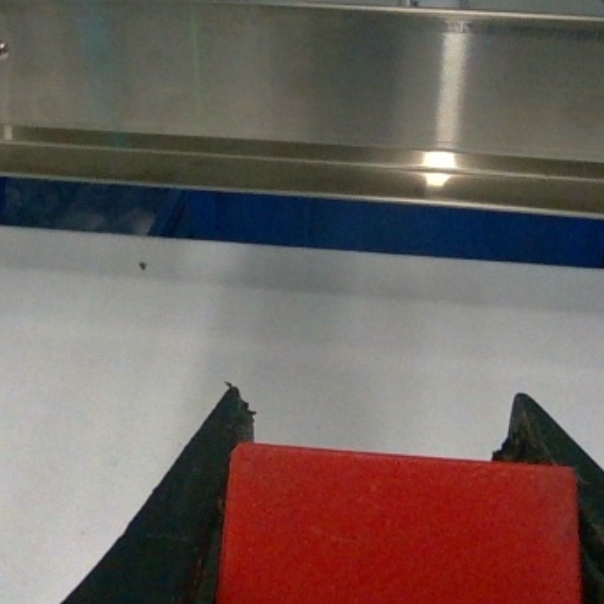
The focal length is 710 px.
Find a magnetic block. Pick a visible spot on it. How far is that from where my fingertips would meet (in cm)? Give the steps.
Where the fingertips would meet: at (372, 416), depth ≈ 10.1 cm
Magnetic block: at (359, 557), depth ≈ 6.6 cm
Forward = object depth - fingertip depth = 6.6 - 10.1 = -3.5 cm
Right of the fingertips ≈ -0.4 cm
Down from the fingertips ≈ 0.5 cm
Distance = sqrt(forward^2 + right^2 + down^2) = sqrt((-3.5)^2 + (-0.4)^2 + 0.5^2) = 3.6 cm
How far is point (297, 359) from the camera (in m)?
0.392
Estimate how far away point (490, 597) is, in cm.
6.6
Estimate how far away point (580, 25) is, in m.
0.281
